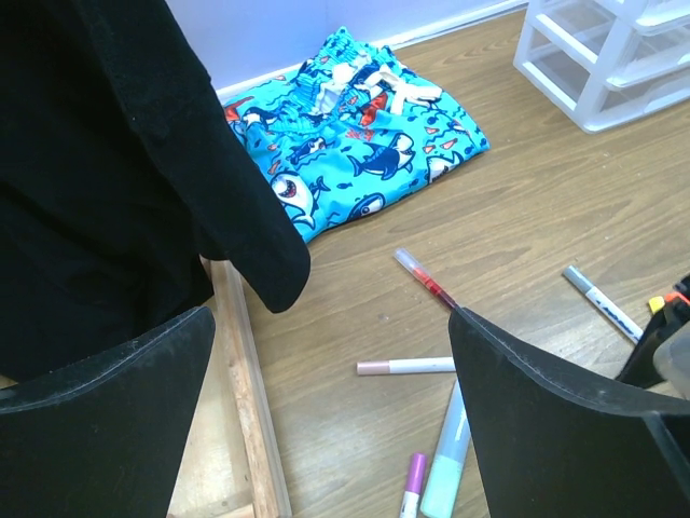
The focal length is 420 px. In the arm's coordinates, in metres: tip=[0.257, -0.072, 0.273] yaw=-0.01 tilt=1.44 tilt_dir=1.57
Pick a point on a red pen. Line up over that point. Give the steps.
Red pen: pixel (405, 259)
Where the gripper would land: (367, 443)
Gap right in the image ≈ 0.046 m
Gap up in the image ≈ 0.179 m
Image right, in the arm's axes = (cos(yaw), sin(yaw)) = (cos(-0.01), sin(-0.01)) = (1.000, -0.010)
Image up, in the arm's axes = (-sin(yaw), cos(yaw)) = (0.010, 1.000)
Move = gap right × image right + gap up × image up = 0.046 × (1.000, -0.010) + 0.179 × (0.010, 1.000) = (0.048, 0.179) m
New position = tip + move = (0.257, -0.072) + (0.048, 0.179) = (0.305, 0.107) m
Length of the move = √(0.048² + 0.179²) = 0.185 m
Lined up before moving (within 0.02 m)? 0.185 ≥ 0.02, so no
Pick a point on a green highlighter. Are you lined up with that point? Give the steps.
Green highlighter: pixel (454, 441)
Where the gripper would land: (367, 443)
Gap right in the image ≈ 0.073 m
Gap up in the image ≈ -0.002 m
Image right, in the arm's axes = (cos(yaw), sin(yaw)) = (cos(-0.01), sin(-0.01)) = (1.000, -0.010)
Image up, in the arm's axes = (-sin(yaw), cos(yaw)) = (0.010, 1.000)
Move = gap right × image right + gap up × image up = 0.073 × (1.000, -0.010) + (-0.002) × (0.010, 1.000) = (0.073, -0.003) m
New position = tip + move = (0.257, -0.072) + (0.073, -0.003) = (0.330, -0.075) m
Length of the move = √(0.073² + (-0.003)²) = 0.073 m
Lined up (within 0.02 m)? 0.073 ≥ 0.02, so no
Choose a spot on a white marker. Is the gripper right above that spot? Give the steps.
White marker: pixel (631, 329)
Where the gripper would land: (367, 443)
Gap right in the image ≈ 0.249 m
Gap up in the image ≈ 0.092 m
Image right, in the arm's axes = (cos(yaw), sin(yaw)) = (cos(-0.01), sin(-0.01)) = (1.000, -0.010)
Image up, in the arm's axes = (-sin(yaw), cos(yaw)) = (0.010, 1.000)
Move = gap right × image right + gap up × image up = 0.249 × (1.000, -0.010) + 0.092 × (0.010, 1.000) = (0.250, 0.090) m
New position = tip + move = (0.257, -0.072) + (0.250, 0.090) = (0.507, 0.018) m
Length of the move = √(0.250² + 0.090²) = 0.266 m
Lined up (within 0.02 m)? 0.266 ≥ 0.02, so no
